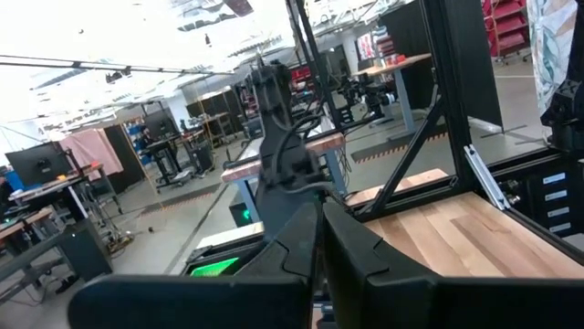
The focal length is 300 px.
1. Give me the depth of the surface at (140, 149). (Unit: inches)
212.9 inches
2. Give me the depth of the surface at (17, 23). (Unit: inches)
136.8 inches
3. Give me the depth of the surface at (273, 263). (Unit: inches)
2.4 inches
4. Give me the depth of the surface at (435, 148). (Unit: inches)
129.3 inches
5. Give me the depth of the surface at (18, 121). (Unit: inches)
166.9 inches
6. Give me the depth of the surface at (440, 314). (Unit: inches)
1.5 inches
